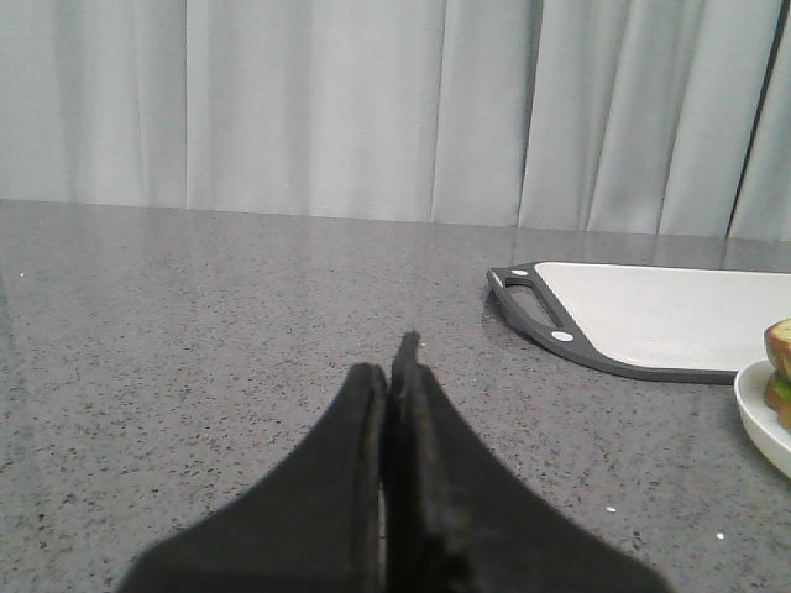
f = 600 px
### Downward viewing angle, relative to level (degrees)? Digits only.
20

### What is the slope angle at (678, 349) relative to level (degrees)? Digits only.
1

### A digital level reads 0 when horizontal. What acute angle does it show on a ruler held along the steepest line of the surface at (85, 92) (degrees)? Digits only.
86

